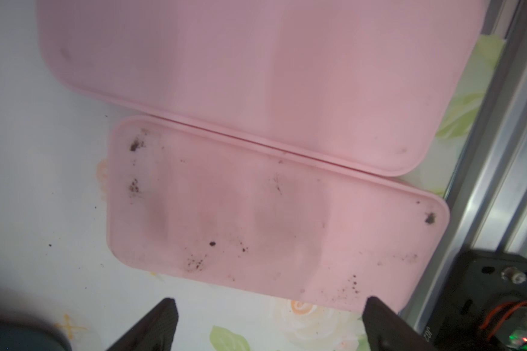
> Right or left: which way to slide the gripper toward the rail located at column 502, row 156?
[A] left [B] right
B
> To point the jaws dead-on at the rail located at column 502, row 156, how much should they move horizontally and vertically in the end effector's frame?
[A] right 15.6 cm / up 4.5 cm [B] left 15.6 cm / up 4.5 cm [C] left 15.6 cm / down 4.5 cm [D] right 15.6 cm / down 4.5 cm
A
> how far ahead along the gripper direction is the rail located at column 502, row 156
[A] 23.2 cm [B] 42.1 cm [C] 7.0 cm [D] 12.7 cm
C
